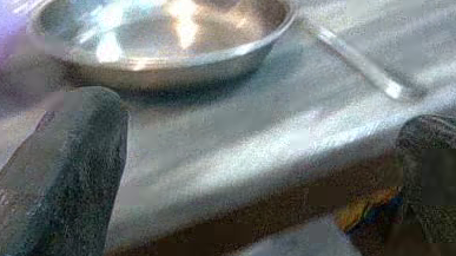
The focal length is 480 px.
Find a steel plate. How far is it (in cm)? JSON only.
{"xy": [164, 26], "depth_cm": 32.5}
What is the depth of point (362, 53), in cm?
31.0
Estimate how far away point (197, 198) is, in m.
0.199
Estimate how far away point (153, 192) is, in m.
0.199
